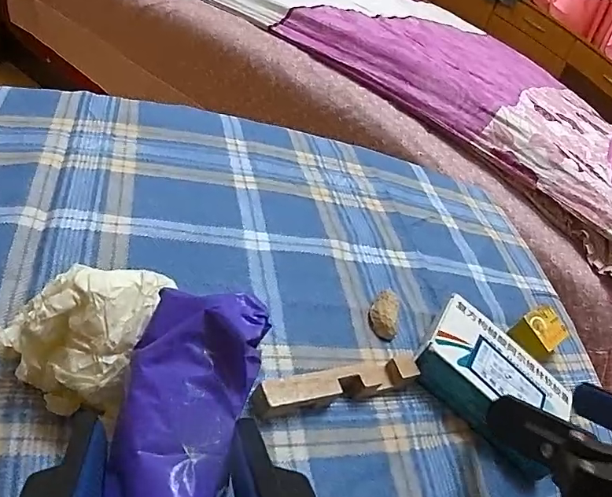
Need to know the nearer one: the purple plastic wrapper @ (182, 425) or the point at (422, 156). Tell me briefly.
The purple plastic wrapper @ (182, 425) is nearer the lens.
how far away is the point at (509, 443) from the camera in this shot
(in inches) Tell me briefly.
Roughly 7.0in.
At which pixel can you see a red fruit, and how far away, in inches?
This image doesn't seem to have a red fruit in it.
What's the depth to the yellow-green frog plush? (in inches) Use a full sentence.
This image doesn't seem to have a yellow-green frog plush in it.
If I'm looking through this camera, how far away is the notched wooden block? (in inches) Tell me briefly.
6.9in, roughly.
How far back from the lens is the point at (48, 255)? (in inches) Tell me briefly.
7.0in from the camera.
depth from camera for the crumpled white paper ball
(in inches) Tell me briefly.
I'd estimate 4.7in.
Is there a bed in view? Answer yes or no.
yes
